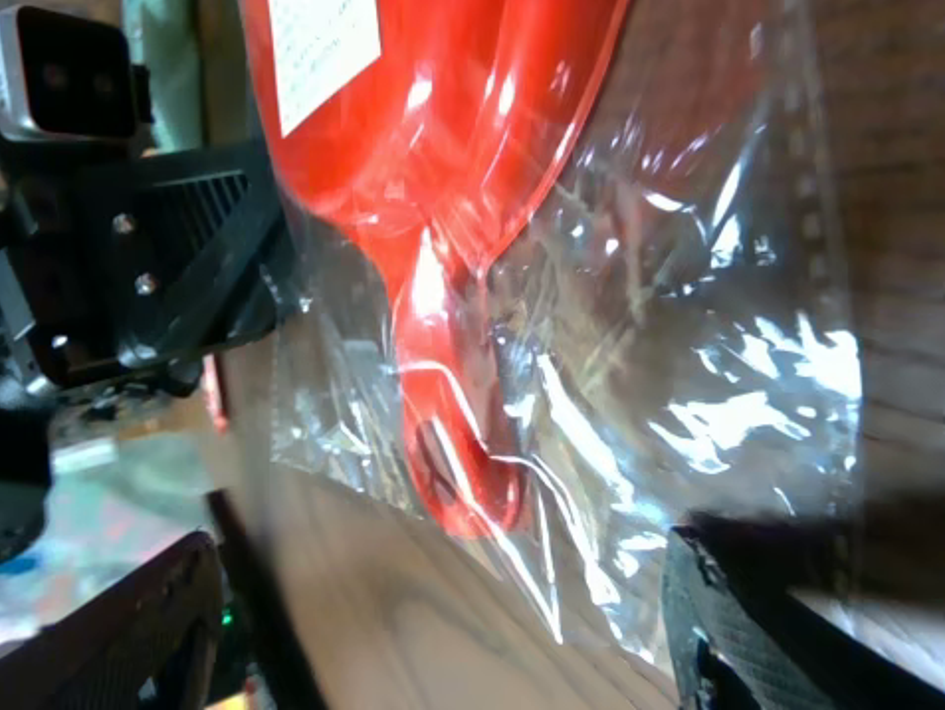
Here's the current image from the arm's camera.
How much does the wrist need to advance for the fingertips to be even with the scoop?
Options: 1.1 inches | 0.6 inches | 3.8 inches | 2.0 inches
2.0 inches
How much more forward travel do the fingers need to be level with the red handle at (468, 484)?
Options: 0.9 inches | 0.5 inches | 1.6 inches
1.6 inches
What horizontal-and-vertical displacement aligns the gripper with the scoop?
Options: 0.1 inches to the left, 2.1 inches down | 0.1 inches to the left, 2.1 inches up
0.1 inches to the left, 2.1 inches up
Exercise: find the lateral displacement from the fingertips to the red handle. (Unit: inches)
0.3 inches to the right
